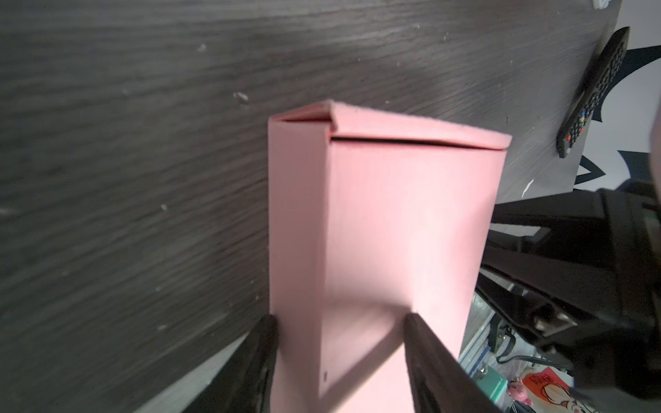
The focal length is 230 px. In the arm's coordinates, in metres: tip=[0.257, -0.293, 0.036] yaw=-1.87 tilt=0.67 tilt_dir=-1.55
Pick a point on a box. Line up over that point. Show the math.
Box: at (384, 184)
Going straight down, the gripper lands at: (337, 330)
Error right in the picture ~ 0.005 m
Error up in the picture ~ 0.059 m
Picture right, in the arm's axes = (cos(yaw), sin(yaw)) = (cos(-1.87), sin(-1.87)) = (-0.295, -0.956)
Picture up, in the arm's axes = (-sin(yaw), cos(yaw)) = (0.956, -0.295)
Move = error right * picture right + error up * picture up = 0.005 * (-0.295, -0.956) + 0.059 * (0.956, -0.295) = (0.055, -0.022) m
Goal = tip + move = (0.257, -0.293) + (0.055, -0.022) = (0.312, -0.315) m
Distance to move = sqrt(0.055**2 + (-0.022)**2) = 0.059 m
Already lined up (within 0.02 m)? 0.059 >= 0.02, so no
